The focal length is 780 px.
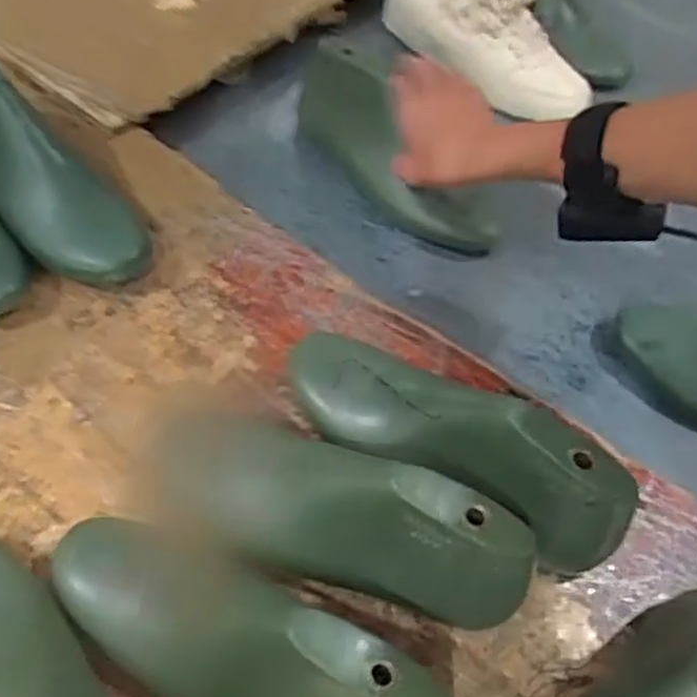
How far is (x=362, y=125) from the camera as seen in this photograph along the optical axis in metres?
0.704

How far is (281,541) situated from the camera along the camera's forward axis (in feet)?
1.568

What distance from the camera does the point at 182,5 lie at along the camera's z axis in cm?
78.9

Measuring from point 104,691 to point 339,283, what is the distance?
0.343 meters

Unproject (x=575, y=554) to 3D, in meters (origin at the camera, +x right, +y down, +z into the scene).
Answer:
(0.143, 0.130, 0.495)

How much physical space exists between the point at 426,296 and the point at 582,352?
0.459 ft

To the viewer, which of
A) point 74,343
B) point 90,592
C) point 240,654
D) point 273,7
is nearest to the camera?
point 240,654

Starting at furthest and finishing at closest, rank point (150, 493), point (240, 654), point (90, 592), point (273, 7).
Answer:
point (273, 7) → point (150, 493) → point (90, 592) → point (240, 654)

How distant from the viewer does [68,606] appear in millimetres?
459

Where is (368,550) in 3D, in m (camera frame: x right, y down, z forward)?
(0.011, 0.120, 0.459)

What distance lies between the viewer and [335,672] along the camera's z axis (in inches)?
15.01

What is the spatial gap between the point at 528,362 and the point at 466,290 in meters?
0.086

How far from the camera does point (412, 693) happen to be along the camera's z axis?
1.240 ft

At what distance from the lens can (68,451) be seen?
529mm

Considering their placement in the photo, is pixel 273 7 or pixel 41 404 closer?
pixel 41 404

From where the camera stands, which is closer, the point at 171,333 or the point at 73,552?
the point at 73,552

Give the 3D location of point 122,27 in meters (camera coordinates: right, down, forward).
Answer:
(-0.228, -0.321, 0.784)

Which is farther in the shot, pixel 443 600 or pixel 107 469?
pixel 107 469

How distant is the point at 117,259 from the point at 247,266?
0.103 metres

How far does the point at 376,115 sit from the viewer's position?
69.6cm

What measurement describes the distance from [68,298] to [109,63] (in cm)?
32.1

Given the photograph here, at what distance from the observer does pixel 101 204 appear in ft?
1.986

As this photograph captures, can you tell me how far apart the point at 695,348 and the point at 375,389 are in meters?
0.272
